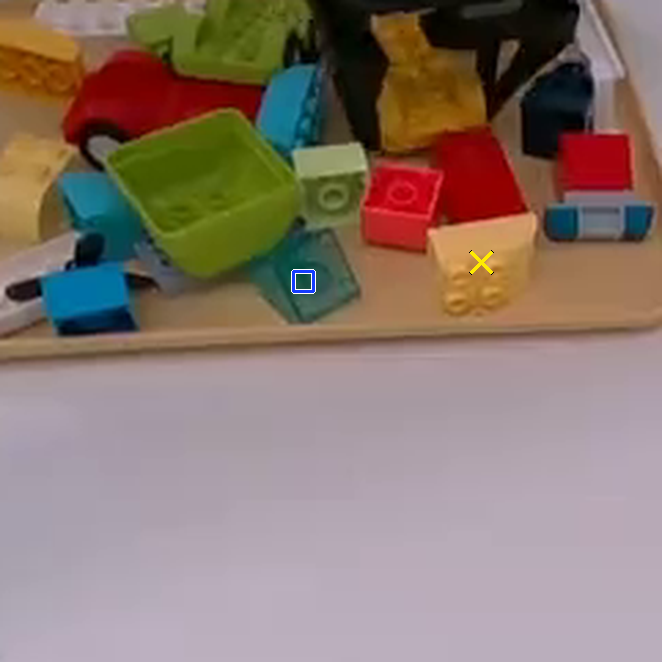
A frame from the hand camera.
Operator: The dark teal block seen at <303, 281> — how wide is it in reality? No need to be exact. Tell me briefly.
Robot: It's about 0.04 m across.
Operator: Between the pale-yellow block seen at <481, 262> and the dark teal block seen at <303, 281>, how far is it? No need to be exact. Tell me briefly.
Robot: Roughly 0.08 m.
